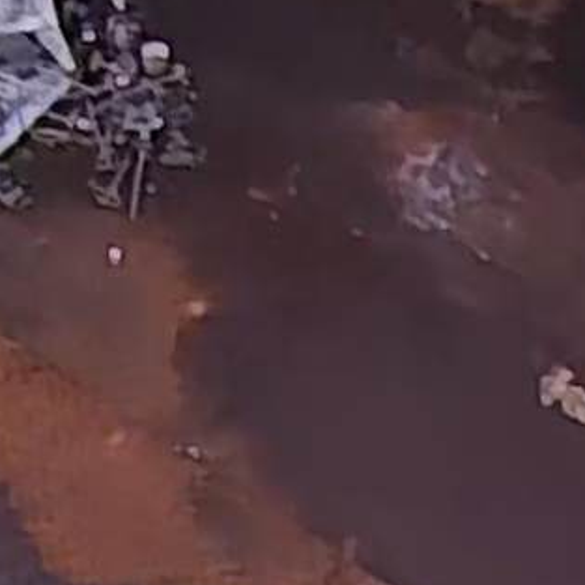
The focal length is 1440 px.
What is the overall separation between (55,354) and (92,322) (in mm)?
52

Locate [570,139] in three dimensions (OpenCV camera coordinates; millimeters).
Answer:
(325, -177, 1720)

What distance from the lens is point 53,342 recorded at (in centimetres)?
148.2

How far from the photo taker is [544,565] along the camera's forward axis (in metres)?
1.47

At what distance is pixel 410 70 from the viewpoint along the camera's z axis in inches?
66.46

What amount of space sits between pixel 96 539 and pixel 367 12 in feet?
2.28

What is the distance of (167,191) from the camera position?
62.07 inches

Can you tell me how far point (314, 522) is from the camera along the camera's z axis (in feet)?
4.70

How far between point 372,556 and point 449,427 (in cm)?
17.1

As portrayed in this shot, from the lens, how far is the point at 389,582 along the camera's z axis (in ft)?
4.64

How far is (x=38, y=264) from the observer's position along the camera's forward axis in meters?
1.51

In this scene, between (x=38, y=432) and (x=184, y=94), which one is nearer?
(x=38, y=432)

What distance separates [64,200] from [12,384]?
0.22 m

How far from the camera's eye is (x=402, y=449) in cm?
149.4

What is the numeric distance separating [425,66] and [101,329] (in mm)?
500

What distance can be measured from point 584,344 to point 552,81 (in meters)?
0.34

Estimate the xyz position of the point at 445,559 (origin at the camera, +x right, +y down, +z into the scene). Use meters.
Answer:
(0.156, 0.270, 1.449)

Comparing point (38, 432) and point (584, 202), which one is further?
point (584, 202)

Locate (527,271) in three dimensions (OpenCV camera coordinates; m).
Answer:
(0.262, -0.022, 1.626)

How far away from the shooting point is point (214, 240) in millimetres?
1550

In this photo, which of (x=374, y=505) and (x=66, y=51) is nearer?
(x=374, y=505)
